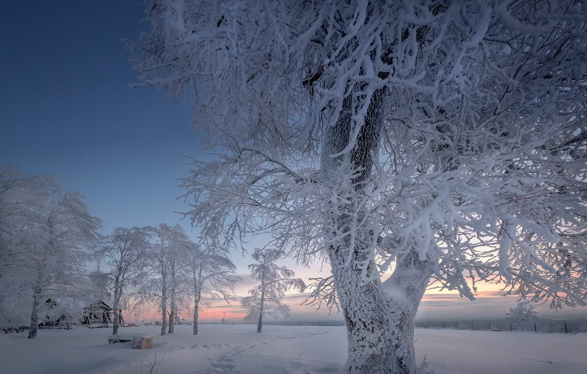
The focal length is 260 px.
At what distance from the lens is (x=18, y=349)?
7.18 meters

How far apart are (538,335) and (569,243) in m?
16.0

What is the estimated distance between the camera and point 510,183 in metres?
2.56

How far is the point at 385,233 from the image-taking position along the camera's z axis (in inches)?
142

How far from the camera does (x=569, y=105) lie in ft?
11.4

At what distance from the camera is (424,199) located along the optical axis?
3244 millimetres

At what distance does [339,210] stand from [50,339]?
13.6 meters

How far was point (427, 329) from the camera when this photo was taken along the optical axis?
68.0 feet

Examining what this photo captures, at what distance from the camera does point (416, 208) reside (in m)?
3.39

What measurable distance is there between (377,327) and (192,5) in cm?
482

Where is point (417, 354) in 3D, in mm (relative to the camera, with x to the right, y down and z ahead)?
(3939, 5357, 8227)

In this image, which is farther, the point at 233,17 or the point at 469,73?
the point at 469,73

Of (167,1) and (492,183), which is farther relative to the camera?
(492,183)

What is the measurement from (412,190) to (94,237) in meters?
15.0

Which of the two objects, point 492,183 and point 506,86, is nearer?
point 492,183

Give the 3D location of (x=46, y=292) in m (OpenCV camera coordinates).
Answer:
(-10.38, 4.46, 10.87)

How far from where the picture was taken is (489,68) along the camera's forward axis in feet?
10.3

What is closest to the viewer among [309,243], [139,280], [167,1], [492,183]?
[167,1]

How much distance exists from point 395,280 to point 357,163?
2.24m

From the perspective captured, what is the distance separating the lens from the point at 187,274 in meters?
15.8

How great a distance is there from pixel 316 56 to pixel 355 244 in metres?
3.00

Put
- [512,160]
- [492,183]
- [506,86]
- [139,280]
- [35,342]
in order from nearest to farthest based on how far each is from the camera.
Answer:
1. [492,183]
2. [512,160]
3. [506,86]
4. [35,342]
5. [139,280]

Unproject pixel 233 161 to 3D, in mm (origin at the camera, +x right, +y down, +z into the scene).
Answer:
(-856, -367, 3674)
